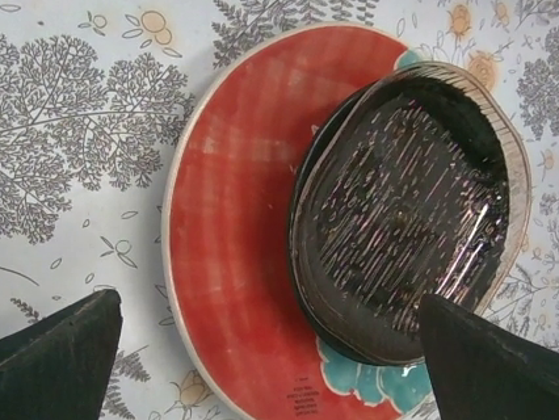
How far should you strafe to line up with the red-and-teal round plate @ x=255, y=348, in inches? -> 0.3 left
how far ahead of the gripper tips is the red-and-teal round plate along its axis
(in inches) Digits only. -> 1.5
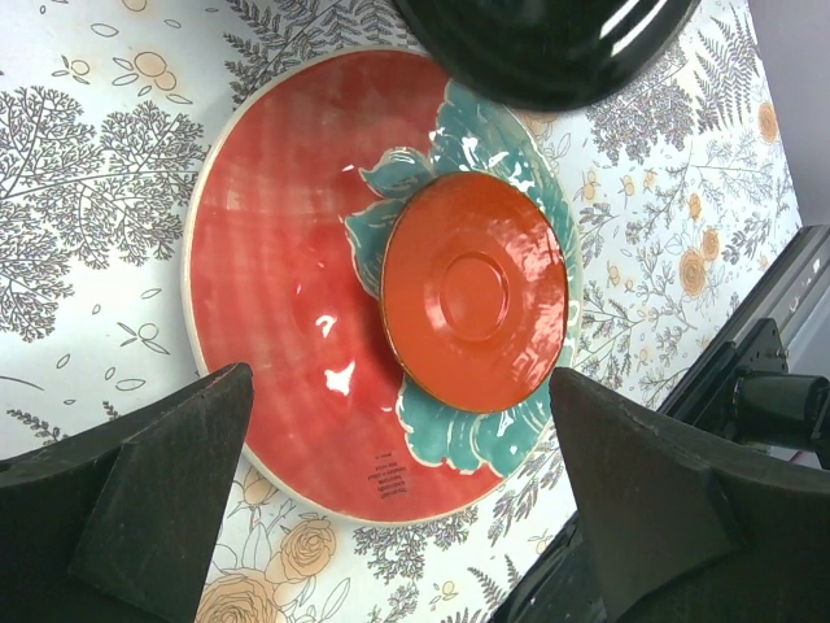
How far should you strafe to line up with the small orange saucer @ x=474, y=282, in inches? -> 1.4 right
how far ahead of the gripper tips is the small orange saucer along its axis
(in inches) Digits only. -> 3.8
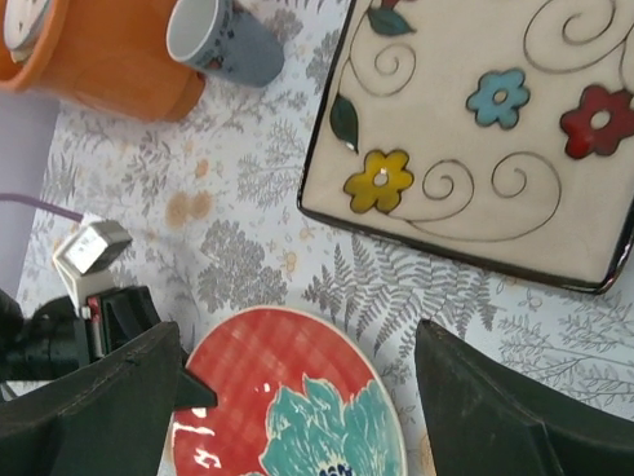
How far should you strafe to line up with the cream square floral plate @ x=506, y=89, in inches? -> 4.6 right
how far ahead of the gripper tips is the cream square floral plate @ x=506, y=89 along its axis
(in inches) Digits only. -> 7.1
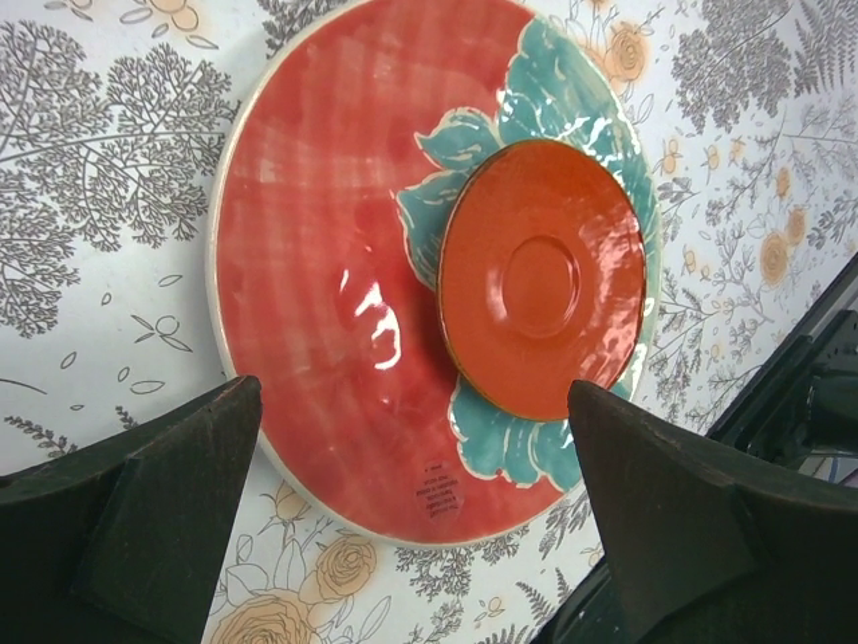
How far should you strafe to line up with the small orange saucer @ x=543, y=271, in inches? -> 2.2 right
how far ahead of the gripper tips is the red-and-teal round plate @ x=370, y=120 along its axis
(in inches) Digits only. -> 3.8
